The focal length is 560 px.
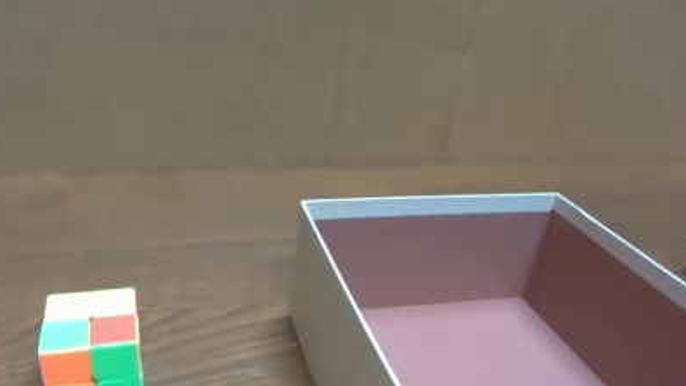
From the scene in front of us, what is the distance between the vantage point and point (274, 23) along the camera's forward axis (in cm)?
56.8

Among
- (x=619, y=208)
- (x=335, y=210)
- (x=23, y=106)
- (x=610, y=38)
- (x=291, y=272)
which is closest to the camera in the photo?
(x=335, y=210)

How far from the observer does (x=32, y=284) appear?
388 millimetres

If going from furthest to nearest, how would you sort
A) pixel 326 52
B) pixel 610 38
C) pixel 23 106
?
pixel 610 38, pixel 326 52, pixel 23 106

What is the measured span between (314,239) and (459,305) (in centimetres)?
16.1

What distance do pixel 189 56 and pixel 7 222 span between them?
23.2cm

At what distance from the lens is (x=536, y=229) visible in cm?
42.4

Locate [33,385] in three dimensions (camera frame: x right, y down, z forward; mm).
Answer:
(-180, 111, 303)

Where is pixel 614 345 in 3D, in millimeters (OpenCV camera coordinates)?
(171, 97, 369)

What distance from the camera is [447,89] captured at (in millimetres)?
666

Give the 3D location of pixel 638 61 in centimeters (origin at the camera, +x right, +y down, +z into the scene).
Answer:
(35.6, -15.9, 73.2)

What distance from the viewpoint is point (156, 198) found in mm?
535

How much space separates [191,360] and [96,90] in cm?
32.2

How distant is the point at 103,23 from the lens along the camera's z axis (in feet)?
1.692

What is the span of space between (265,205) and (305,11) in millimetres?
199

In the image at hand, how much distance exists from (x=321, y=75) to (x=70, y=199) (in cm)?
28.5

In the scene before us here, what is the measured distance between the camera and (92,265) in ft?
1.373

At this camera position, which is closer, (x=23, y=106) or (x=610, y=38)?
(x=23, y=106)

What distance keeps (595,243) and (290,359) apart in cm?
21.1

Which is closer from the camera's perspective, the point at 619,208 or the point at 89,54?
the point at 89,54

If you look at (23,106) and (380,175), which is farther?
(380,175)

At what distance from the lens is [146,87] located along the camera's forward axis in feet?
1.816

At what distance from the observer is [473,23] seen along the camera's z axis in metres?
0.640
